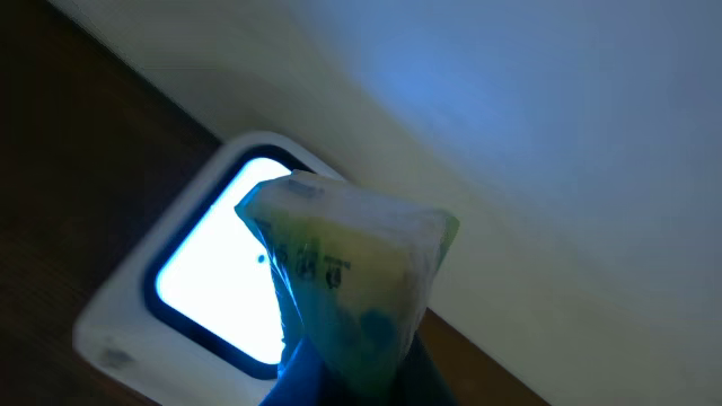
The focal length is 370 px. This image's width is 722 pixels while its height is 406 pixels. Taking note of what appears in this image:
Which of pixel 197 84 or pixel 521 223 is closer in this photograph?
pixel 521 223

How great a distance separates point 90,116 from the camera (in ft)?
0.71

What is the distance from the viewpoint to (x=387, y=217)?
8.0 cm

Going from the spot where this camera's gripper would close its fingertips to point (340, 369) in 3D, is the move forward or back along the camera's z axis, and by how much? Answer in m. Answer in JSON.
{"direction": "back", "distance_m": 0.030}

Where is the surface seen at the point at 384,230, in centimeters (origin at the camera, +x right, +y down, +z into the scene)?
(0.5, 0.6, 7.4)

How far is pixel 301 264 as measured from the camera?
0.248ft

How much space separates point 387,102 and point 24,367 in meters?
0.20

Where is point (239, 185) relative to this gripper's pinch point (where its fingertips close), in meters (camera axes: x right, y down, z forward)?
(-0.052, -0.042, 0.068)

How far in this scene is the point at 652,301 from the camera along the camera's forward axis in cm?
17.8

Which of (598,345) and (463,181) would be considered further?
(598,345)

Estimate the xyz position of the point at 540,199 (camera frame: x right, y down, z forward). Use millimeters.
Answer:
(84, -1, 168)

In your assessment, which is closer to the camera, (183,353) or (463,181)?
(183,353)

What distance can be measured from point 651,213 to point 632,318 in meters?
0.07

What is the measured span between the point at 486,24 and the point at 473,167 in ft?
0.21

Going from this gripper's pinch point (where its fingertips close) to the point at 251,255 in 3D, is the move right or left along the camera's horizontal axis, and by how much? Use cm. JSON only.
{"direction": "left", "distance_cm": 4.5}

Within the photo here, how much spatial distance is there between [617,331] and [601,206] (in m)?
0.09

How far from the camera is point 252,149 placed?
173mm

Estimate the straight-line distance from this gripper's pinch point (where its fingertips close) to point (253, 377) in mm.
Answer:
72

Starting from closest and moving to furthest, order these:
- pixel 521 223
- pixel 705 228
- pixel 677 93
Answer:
pixel 677 93, pixel 705 228, pixel 521 223

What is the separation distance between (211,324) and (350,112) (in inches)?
4.53

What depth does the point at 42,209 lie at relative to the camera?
0.614 ft

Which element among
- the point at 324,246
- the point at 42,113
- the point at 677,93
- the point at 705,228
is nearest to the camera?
the point at 324,246

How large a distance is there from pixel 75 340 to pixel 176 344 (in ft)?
0.24

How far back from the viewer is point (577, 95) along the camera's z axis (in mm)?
134

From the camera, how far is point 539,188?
0.544 ft

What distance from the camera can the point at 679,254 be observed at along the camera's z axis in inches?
6.11

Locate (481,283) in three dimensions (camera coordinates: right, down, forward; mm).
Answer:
(77, 51, 227)
